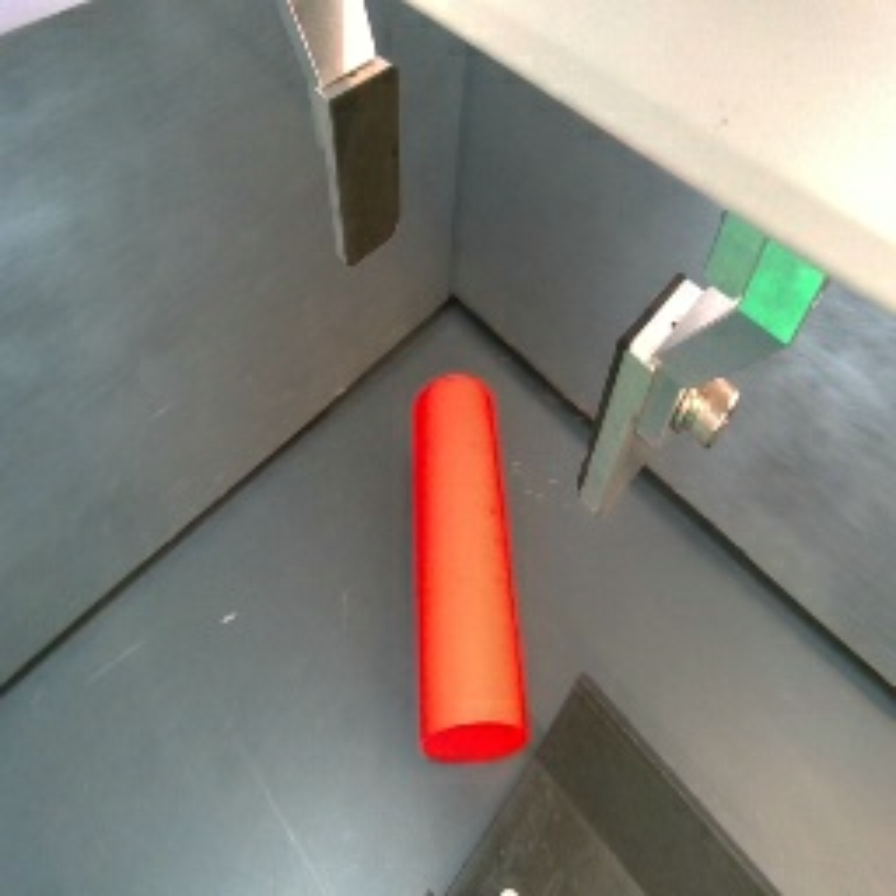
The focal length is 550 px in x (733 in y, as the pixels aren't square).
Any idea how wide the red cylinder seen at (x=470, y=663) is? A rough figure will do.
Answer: 2 inches
